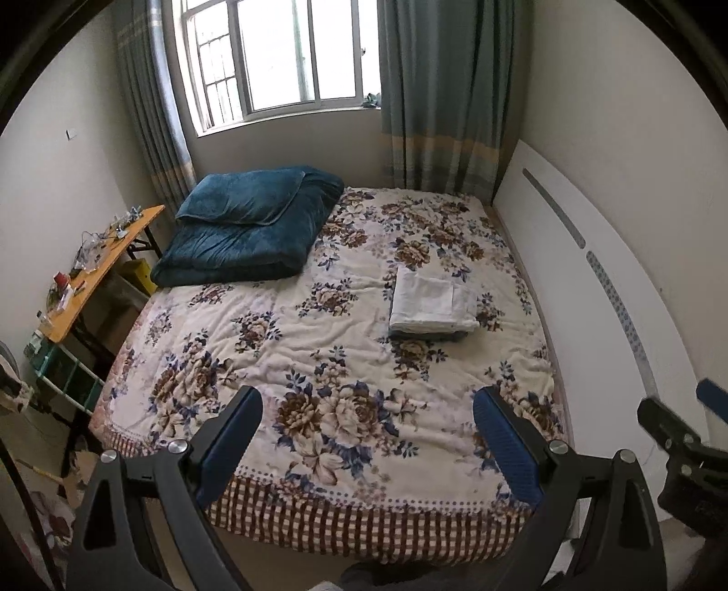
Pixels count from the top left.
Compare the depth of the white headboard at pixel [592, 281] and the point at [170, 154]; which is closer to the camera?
The white headboard at pixel [592, 281].
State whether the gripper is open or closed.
The gripper is open.
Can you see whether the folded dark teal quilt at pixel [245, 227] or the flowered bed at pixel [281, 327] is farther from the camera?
The folded dark teal quilt.
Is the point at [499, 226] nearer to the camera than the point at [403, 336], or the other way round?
The point at [403, 336].
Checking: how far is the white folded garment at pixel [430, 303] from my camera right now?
0.839 m.
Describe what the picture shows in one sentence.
A wide-angle view past black gripper fingers with blue pads shows a bed with a floral cover, a folded teal quilt and a folded white cloth on it, with a curtained window behind and a cluttered wooden table to the left.
